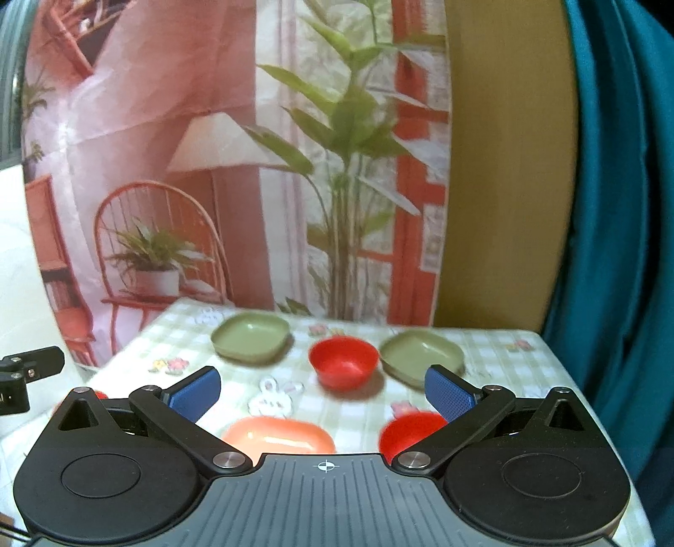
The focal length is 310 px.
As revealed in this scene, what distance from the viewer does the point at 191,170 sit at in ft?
2.19

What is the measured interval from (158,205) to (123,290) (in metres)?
0.34

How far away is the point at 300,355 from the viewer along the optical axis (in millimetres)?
643

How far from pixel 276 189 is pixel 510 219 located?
0.56 metres

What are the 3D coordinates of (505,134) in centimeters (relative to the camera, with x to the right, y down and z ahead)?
(40.6, -35.5, 55.5)

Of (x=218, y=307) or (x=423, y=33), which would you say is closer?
(x=423, y=33)

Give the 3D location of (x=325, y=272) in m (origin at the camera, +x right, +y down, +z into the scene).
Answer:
(0.006, -0.053, 0.778)

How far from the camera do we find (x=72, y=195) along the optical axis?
703mm

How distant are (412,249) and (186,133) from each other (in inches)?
23.53

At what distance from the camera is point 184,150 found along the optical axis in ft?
2.10

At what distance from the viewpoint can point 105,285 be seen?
85.7cm

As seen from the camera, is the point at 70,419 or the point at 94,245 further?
the point at 94,245

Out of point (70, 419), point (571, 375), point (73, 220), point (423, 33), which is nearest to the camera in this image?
point (70, 419)

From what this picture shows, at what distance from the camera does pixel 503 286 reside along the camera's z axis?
73.3 centimetres

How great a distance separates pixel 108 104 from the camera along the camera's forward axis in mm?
579

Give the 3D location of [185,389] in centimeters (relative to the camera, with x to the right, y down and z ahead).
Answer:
(-4.7, 3.2, 9.7)

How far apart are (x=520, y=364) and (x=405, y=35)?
754mm

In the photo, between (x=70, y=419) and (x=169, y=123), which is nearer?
(x=70, y=419)

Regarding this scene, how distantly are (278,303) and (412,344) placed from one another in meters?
0.38

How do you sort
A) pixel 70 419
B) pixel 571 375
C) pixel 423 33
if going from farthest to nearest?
pixel 571 375 > pixel 423 33 > pixel 70 419

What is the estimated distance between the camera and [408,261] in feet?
2.41

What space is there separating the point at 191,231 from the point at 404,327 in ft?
1.94

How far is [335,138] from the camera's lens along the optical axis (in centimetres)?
60.9
